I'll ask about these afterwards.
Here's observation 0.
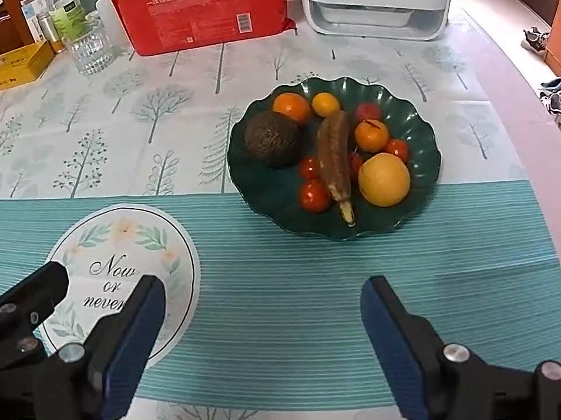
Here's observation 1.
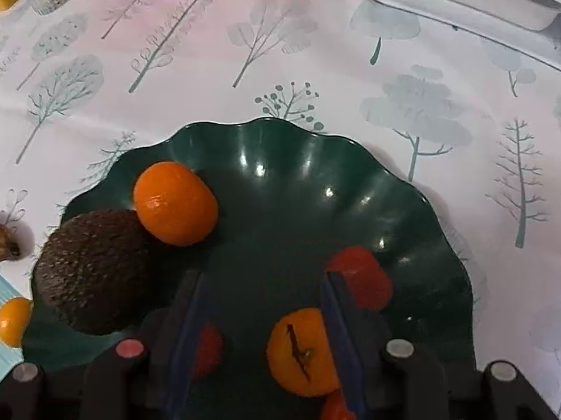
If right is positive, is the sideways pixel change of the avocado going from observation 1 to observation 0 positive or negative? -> positive
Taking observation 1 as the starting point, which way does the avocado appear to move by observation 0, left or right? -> right
